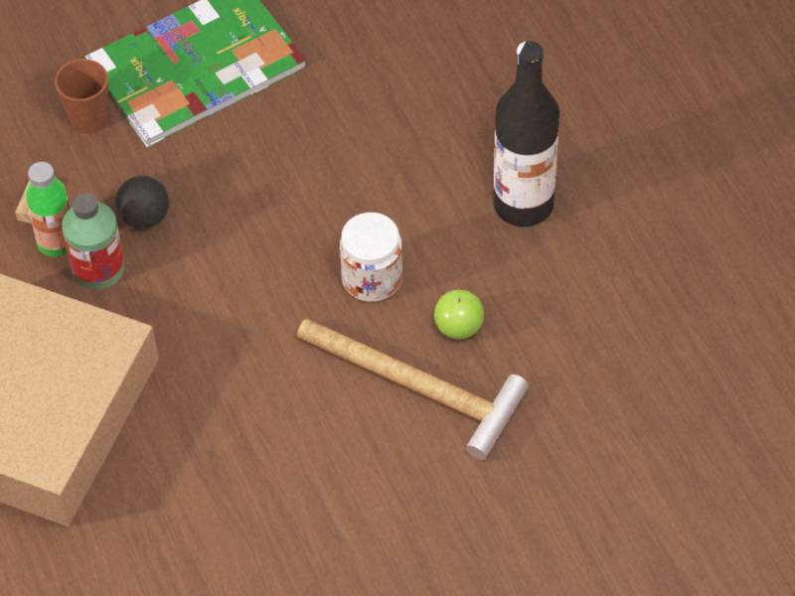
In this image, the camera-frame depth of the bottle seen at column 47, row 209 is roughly 3.0 metres.
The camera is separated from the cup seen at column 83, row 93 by 3.2 metres.
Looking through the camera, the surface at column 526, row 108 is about 3.0 metres away.
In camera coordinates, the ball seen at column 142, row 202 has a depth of 3.1 metres.
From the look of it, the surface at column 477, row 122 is 3.2 metres from the camera.
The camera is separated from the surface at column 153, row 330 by 3.1 metres.
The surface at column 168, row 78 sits 3.3 metres from the camera.
